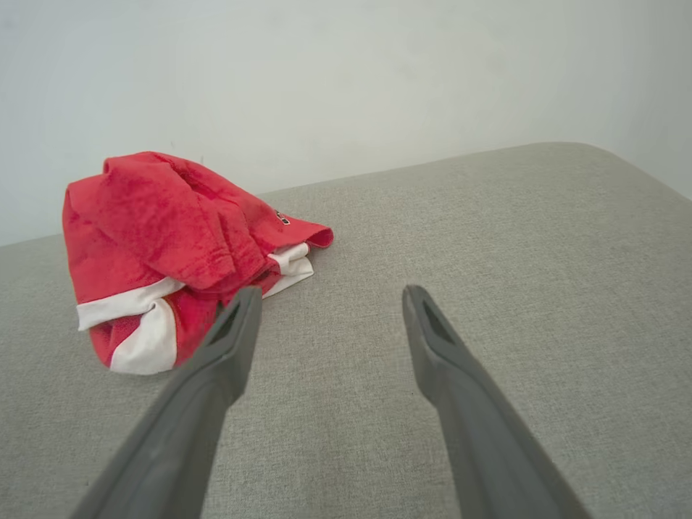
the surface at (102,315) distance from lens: 9 inches
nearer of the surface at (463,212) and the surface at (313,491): The surface at (313,491)
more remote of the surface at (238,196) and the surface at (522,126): The surface at (522,126)
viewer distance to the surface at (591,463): 7 inches
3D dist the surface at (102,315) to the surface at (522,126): 25 inches
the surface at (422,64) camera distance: 20 inches
